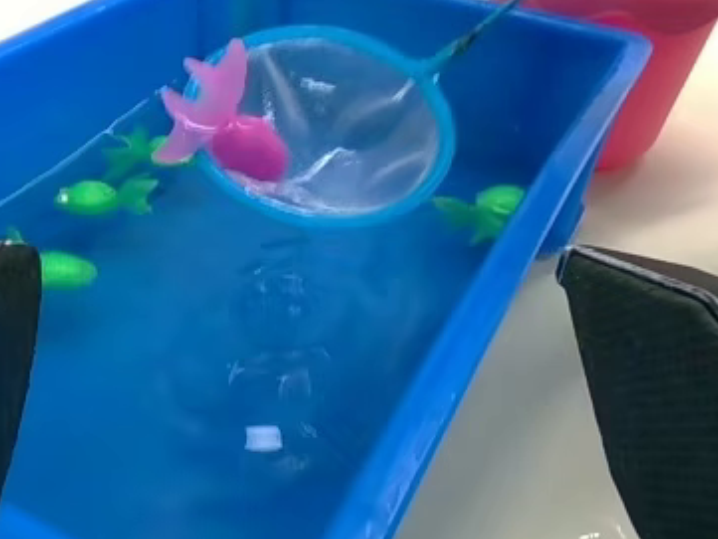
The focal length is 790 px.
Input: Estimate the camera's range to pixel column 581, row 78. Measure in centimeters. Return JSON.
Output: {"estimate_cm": 29.6}
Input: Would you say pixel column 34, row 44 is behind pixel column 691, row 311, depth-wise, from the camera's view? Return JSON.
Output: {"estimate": true}
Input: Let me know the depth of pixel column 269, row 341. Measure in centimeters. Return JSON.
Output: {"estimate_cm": 24.1}
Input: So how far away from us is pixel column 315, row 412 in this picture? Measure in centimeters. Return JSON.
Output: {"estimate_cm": 22.3}
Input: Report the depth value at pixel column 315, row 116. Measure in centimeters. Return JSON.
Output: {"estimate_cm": 25.4}
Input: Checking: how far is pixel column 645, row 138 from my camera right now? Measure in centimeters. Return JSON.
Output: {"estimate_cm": 37.0}
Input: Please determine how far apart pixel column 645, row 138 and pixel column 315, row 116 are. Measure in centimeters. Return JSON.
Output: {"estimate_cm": 18.4}
